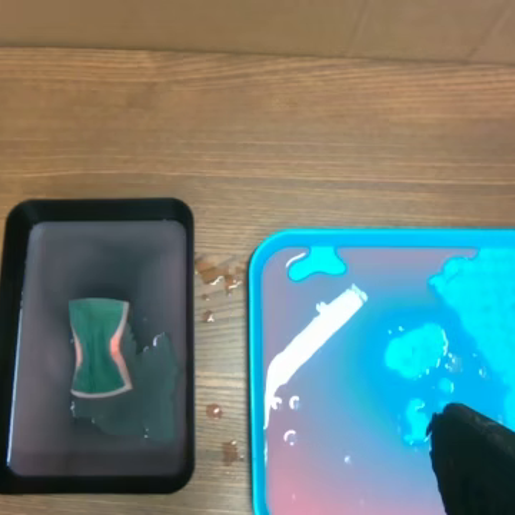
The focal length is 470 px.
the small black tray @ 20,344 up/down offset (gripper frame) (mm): down by 208
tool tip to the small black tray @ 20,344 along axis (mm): 308
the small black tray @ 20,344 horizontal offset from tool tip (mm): left by 188
